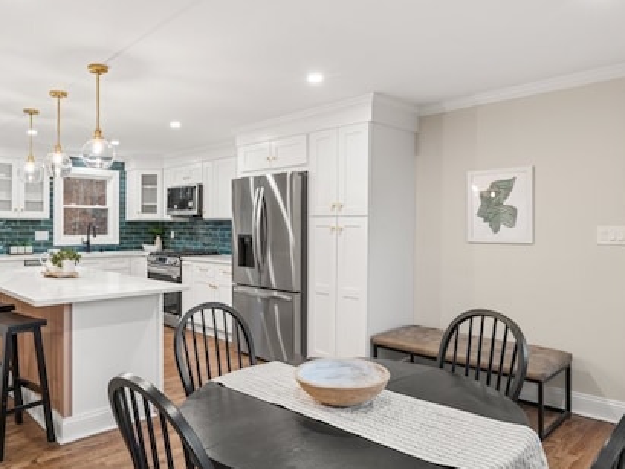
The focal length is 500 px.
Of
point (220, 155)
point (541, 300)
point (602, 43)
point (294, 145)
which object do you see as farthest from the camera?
point (220, 155)

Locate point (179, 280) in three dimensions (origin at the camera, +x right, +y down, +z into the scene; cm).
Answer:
(-163, 56, 592)

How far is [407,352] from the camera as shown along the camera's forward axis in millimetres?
3744

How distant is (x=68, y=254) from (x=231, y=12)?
2.37 m

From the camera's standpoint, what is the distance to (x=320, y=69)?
331 cm

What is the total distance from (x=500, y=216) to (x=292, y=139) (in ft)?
5.97

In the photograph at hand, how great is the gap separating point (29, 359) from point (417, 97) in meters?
3.48

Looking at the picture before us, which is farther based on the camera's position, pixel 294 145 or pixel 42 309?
pixel 294 145

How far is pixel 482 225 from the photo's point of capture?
13.4 ft

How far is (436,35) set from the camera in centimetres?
282

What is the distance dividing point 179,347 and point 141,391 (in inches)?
37.4

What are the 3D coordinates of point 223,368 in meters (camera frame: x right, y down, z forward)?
(-0.77, 1.15, 4.20)

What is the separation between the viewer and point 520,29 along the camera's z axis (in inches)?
110

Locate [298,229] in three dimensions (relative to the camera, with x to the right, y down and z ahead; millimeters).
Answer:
(-137, -39, 4420)

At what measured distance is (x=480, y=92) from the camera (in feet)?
13.1

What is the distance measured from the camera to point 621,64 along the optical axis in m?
3.45

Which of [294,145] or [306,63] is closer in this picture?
[306,63]

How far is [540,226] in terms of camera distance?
3827 millimetres

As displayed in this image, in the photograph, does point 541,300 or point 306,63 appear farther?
point 541,300

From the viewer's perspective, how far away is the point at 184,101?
402 cm

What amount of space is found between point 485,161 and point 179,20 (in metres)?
2.60

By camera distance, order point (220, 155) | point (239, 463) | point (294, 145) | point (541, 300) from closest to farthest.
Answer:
point (239, 463) < point (541, 300) < point (294, 145) < point (220, 155)

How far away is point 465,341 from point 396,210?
115 cm
